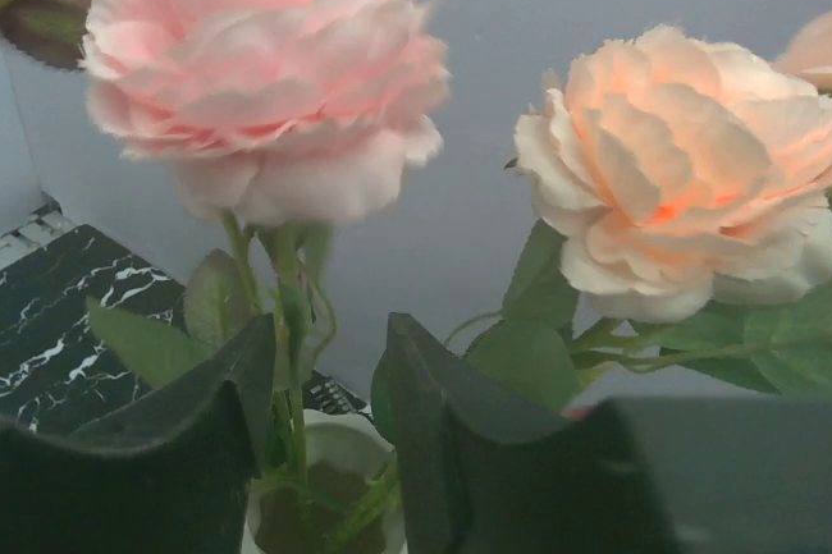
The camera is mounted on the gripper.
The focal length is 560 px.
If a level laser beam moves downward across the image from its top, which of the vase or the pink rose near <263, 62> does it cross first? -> the pink rose
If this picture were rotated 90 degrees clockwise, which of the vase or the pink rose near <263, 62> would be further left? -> the vase
